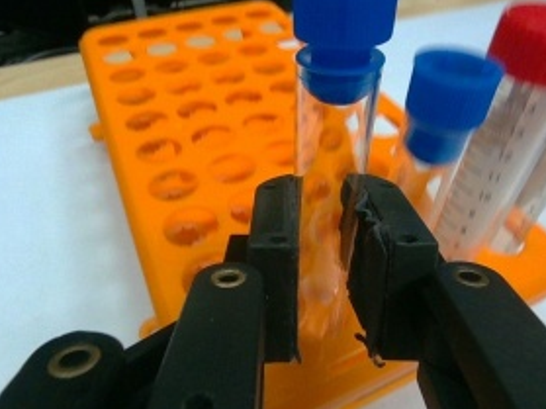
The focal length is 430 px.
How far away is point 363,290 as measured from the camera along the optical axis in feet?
0.27

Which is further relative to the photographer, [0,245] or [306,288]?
[0,245]

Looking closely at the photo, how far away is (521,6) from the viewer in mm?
85

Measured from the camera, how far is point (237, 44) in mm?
238

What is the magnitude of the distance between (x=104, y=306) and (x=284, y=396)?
0.11 meters

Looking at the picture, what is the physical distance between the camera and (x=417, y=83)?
0.258 ft

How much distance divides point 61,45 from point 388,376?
6.309ft

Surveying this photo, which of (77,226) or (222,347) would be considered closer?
(222,347)

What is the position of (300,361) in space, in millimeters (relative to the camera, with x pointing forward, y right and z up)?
(95, 6, -35)

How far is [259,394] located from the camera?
5.3 cm

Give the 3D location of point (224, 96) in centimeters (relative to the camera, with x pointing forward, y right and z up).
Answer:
(19.9, -2.3, 5.0)

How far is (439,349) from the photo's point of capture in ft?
0.23

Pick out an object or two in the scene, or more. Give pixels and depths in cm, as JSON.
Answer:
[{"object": "blue-capped tube", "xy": [337, 110], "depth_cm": 6.4}, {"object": "orange rack", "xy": [192, 130], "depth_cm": 18.0}]

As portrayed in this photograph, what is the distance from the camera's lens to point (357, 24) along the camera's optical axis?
0.184 feet

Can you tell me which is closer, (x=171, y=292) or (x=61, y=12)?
(x=171, y=292)

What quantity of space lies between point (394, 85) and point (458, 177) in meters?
0.21

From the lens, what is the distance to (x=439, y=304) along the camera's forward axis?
67 mm

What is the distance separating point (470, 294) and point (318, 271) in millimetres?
29
